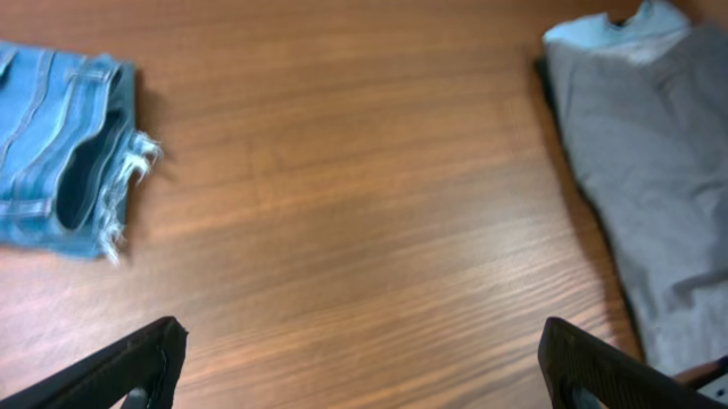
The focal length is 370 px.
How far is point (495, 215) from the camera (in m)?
0.493
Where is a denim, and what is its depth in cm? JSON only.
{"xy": [74, 147], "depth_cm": 33.8}
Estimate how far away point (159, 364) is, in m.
0.084
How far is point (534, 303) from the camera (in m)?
0.464
